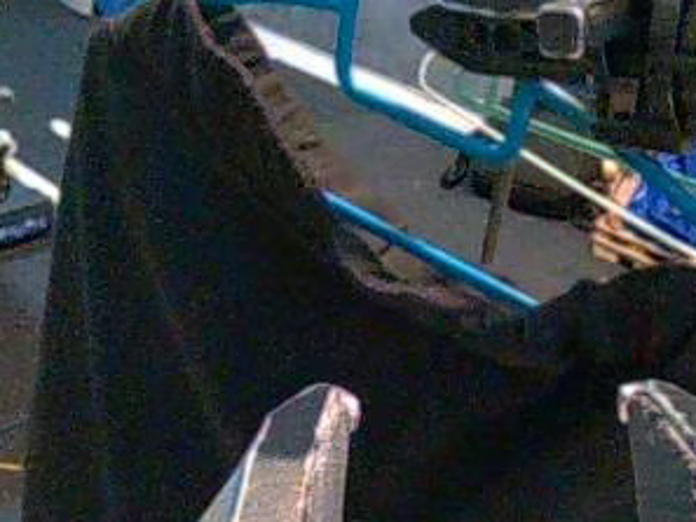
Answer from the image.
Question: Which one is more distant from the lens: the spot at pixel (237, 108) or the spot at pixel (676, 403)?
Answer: The spot at pixel (237, 108)

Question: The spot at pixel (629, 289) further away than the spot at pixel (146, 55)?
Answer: No

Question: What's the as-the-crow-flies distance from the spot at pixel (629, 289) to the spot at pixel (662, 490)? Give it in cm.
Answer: 19.4 cm

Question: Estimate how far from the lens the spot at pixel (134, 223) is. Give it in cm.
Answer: 35.7 cm

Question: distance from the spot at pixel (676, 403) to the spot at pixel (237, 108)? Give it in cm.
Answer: 23.7 cm

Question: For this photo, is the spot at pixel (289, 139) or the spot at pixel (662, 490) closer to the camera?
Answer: The spot at pixel (662, 490)

